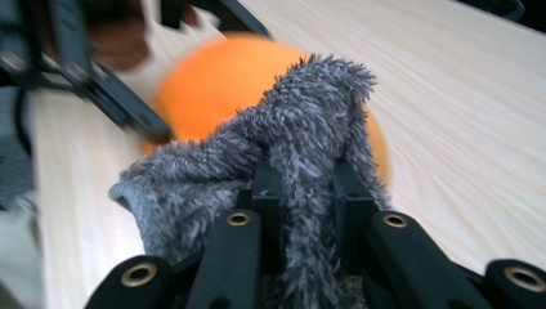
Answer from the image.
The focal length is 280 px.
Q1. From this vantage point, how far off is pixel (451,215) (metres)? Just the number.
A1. 0.194

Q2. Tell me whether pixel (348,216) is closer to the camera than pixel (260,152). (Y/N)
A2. Y

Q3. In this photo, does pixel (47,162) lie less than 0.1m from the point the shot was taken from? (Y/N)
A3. N

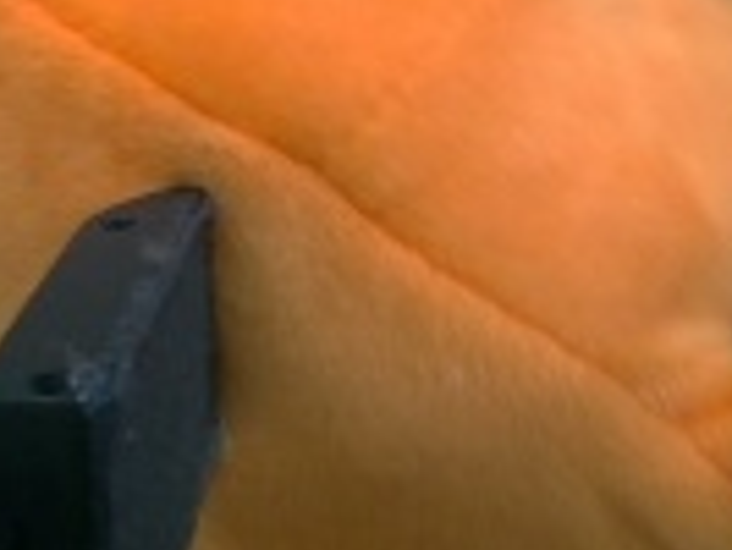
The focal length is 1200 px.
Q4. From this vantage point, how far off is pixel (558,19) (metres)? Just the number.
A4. 0.108

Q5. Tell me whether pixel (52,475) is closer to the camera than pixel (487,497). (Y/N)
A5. Y

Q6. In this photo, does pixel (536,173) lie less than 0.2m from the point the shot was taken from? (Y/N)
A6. Y

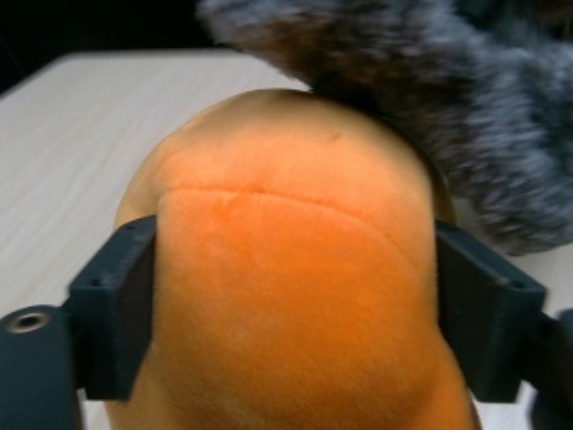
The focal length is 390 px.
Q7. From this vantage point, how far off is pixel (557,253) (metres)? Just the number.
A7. 0.219

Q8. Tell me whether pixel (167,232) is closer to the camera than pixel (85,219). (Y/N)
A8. Y

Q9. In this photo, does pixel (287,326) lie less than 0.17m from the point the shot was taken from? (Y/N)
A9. Y

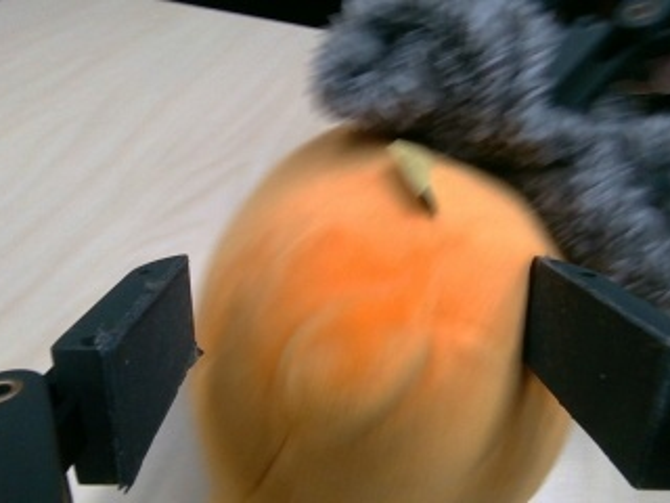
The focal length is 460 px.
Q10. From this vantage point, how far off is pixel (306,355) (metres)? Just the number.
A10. 0.075

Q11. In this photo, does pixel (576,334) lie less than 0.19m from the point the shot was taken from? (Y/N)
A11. Y

